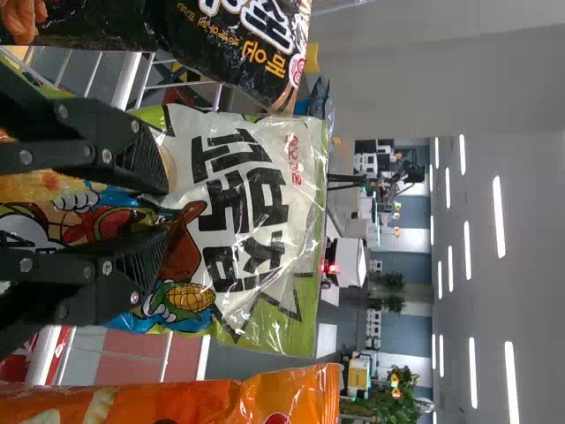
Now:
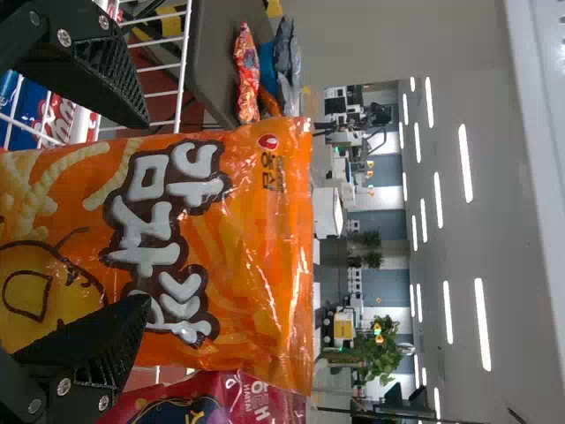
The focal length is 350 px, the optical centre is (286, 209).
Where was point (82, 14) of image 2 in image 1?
on the gripper
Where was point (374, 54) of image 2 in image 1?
[410, 111]
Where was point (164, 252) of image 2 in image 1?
out of view
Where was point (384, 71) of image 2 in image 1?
[419, 128]
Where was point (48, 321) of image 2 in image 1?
out of view
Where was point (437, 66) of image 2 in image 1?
[475, 127]
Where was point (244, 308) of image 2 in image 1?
out of view
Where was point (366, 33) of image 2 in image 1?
[403, 91]
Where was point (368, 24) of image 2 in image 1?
[406, 82]
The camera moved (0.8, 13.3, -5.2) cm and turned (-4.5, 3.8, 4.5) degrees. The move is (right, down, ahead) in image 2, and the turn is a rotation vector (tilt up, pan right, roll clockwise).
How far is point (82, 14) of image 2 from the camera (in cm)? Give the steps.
In image 1: it moves with the camera, so can't triangulate
Estimated depth ≈ 10.4 cm
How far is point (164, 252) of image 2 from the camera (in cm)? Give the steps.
In image 1: out of view, so can't triangulate
Estimated depth ≈ 18.6 cm
